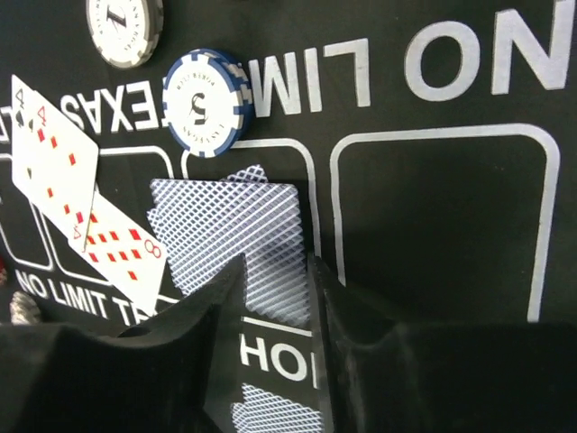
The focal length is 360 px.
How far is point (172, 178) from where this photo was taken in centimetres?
18.1

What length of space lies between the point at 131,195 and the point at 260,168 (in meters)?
0.093

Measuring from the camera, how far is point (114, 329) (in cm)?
26.5

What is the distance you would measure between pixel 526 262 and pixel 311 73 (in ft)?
0.317

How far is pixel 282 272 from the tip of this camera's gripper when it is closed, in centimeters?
1.7

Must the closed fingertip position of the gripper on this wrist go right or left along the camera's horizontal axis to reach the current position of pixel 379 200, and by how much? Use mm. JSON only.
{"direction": "right", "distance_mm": 39}

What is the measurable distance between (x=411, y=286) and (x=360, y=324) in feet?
0.210

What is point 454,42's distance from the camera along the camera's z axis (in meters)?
0.104

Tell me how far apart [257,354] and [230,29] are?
0.521 feet

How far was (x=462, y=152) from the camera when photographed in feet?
0.368

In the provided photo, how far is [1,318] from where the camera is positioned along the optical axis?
0.381 metres

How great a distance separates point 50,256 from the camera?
276 millimetres

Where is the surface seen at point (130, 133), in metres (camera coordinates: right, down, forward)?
(-0.085, -0.044, 0.185)

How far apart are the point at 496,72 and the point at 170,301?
19.9 cm

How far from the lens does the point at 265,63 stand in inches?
5.32

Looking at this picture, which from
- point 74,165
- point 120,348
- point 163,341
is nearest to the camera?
point 120,348

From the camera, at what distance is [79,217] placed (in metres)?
0.234

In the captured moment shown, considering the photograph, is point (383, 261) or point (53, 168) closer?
point (383, 261)

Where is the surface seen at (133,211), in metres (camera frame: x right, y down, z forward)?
(-0.092, -0.004, 0.205)

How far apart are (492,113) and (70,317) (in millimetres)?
331

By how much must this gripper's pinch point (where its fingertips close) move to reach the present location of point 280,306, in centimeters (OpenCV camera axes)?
(0.1, 2.3, 2.4)

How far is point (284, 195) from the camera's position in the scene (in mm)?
150

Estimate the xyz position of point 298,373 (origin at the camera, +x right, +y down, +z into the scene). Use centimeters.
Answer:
(0.4, 8.0, 18.3)

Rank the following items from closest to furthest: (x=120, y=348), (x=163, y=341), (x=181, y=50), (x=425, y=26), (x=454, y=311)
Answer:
1. (x=120, y=348)
2. (x=163, y=341)
3. (x=425, y=26)
4. (x=454, y=311)
5. (x=181, y=50)

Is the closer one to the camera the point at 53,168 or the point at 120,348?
the point at 120,348

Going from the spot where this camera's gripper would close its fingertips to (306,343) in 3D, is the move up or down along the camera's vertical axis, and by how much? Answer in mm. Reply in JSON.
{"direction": "down", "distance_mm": 41}
